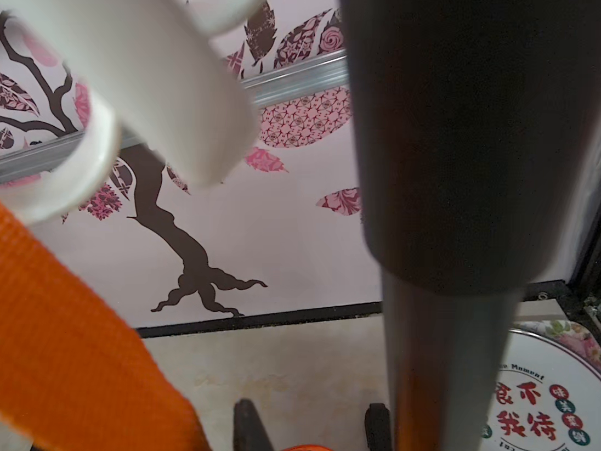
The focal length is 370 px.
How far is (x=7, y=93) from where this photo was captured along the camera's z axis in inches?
16.63

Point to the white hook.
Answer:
[100, 40]

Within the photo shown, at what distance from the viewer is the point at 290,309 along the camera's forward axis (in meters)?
0.760

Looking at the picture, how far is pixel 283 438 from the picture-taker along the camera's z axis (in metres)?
0.574

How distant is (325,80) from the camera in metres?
0.456

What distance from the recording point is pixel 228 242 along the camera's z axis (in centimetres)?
64.2

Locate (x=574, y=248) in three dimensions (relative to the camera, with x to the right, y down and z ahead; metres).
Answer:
(0.414, 0.032, 0.700)

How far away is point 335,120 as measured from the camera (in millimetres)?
521

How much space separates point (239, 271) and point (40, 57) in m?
0.450

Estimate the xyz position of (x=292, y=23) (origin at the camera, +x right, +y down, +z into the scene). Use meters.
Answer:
(-0.013, -0.219, 0.430)

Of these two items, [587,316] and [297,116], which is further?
[587,316]

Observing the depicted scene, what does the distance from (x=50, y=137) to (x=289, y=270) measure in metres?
0.450

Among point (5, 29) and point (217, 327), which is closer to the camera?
point (5, 29)

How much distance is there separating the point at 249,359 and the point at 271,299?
119 millimetres

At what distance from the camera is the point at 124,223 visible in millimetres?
591

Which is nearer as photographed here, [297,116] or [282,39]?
[282,39]

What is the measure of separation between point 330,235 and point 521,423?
330 millimetres

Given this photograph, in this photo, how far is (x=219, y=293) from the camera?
2.361 ft
